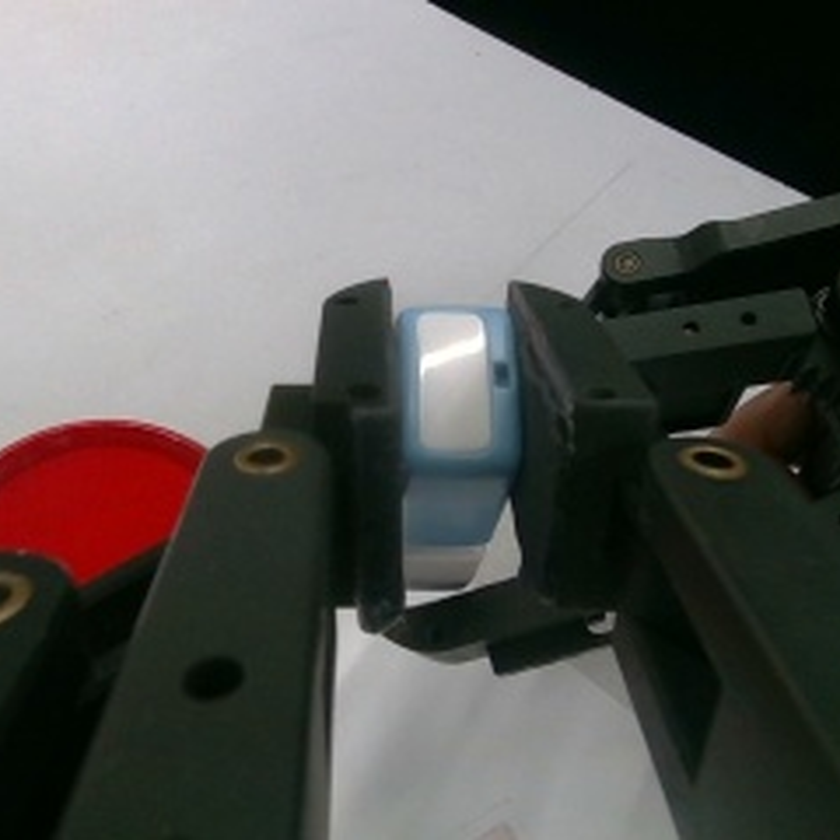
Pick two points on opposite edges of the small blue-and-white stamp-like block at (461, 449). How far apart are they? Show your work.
Actual size ≈ 3.4 cm
Edge pixels: (458, 308), (463, 543)
Size in the image = √((463 − 458)² + (543 − 308)²) = 235 px
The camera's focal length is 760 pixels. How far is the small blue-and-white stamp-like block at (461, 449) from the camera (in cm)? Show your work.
Depth = focal length × actual size ÷ size in the image = 760 × 3.4 ÷ 235 = 11.0 cm
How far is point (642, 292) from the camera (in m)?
0.151
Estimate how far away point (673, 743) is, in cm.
7.3
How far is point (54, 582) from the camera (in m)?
0.062
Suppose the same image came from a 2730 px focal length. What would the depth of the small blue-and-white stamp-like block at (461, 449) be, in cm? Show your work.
Depth = focal length × actual size ÷ size in the image = 2730 × 3.4 ÷ 235 = 39.5 cm
